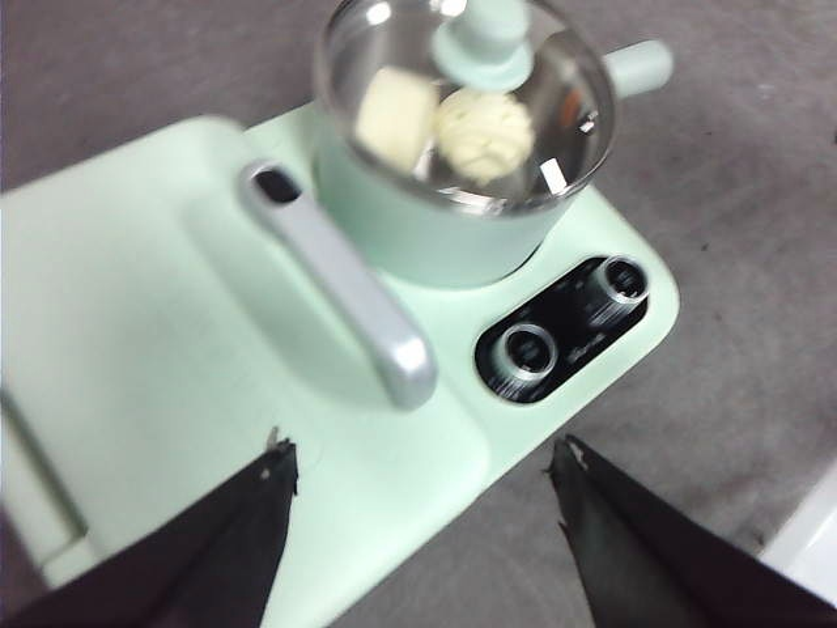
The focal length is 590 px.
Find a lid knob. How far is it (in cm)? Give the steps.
Pixel: (480, 46)
Edges: (433, 45), (529, 45)
Apparent size = 529 - 433 = 96 px
Actual size: about 4.6 cm
Depth = focal length * actual size / apparent size = 590 * 4.6 / 96 = 28.3 cm
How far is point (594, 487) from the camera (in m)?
0.096
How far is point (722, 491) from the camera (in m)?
0.397
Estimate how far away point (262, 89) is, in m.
0.452
